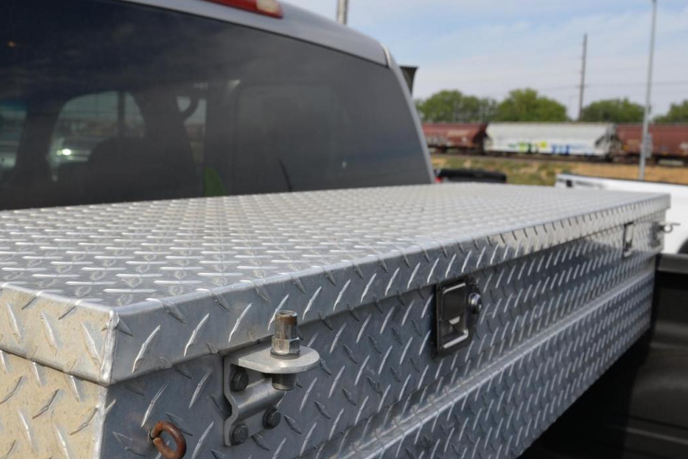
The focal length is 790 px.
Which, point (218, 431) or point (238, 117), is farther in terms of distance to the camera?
point (238, 117)

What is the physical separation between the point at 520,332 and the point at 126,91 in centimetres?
111

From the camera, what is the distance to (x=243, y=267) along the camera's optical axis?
1069 millimetres

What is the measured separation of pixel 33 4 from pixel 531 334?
4.55 feet

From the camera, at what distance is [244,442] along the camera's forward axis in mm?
992

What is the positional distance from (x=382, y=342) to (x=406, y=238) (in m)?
0.23

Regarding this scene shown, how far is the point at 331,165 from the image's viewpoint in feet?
8.80

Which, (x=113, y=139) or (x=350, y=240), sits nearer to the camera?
(x=350, y=240)

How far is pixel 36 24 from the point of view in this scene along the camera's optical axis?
174 centimetres

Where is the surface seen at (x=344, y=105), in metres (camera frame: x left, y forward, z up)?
(0.00, 2.74, 0.43)

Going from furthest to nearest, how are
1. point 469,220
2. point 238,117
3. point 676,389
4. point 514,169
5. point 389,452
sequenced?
point 514,169 → point 676,389 → point 238,117 → point 469,220 → point 389,452

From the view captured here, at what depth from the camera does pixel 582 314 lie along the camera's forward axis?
224 centimetres

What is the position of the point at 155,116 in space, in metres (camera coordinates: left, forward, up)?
(0.48, 1.98, 0.29)

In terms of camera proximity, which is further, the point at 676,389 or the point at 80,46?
the point at 676,389

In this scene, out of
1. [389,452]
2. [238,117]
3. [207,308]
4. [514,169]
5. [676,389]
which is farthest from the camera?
[514,169]

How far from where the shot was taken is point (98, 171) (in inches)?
74.7

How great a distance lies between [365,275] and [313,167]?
4.77ft

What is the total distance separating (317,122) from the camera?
102 inches

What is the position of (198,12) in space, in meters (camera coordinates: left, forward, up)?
(0.40, 2.13, 0.59)

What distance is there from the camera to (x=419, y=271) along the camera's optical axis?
131 centimetres

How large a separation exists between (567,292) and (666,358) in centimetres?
109

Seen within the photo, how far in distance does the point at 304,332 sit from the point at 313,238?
13.1 inches

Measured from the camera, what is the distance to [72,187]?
6.03ft
